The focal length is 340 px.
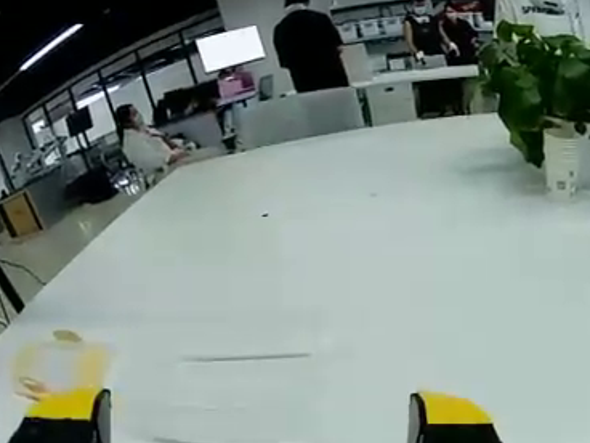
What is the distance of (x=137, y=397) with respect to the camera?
0.303m

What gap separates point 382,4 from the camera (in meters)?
3.909

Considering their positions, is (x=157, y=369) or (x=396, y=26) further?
(x=396, y=26)

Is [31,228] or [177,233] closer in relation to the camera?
[177,233]

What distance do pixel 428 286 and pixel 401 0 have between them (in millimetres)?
4889

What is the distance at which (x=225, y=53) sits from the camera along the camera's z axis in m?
2.755

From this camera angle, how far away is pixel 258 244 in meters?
0.540

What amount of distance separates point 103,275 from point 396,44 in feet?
15.499

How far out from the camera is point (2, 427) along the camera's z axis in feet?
0.824

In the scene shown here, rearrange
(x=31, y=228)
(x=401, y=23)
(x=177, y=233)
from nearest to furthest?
1. (x=177, y=233)
2. (x=31, y=228)
3. (x=401, y=23)

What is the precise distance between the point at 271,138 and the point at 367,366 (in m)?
0.994

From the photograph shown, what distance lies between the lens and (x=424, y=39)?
11.477ft

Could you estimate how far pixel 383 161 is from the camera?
29.20 inches

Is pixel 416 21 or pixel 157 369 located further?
pixel 416 21

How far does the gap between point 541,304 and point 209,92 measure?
4279mm

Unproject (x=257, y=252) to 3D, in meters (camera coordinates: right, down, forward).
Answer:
(-0.058, 0.049, 0.521)

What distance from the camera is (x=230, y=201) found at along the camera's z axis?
74.2 centimetres

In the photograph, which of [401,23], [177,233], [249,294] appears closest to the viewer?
[249,294]

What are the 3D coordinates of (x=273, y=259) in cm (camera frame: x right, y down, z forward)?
(-3.1, 5.5, 49.4)

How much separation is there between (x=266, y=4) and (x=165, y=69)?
5.975 ft

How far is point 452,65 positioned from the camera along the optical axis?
11.231 ft

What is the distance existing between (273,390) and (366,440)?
10.4 centimetres

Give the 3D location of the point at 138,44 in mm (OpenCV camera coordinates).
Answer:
(-2326, -2772, 4289)
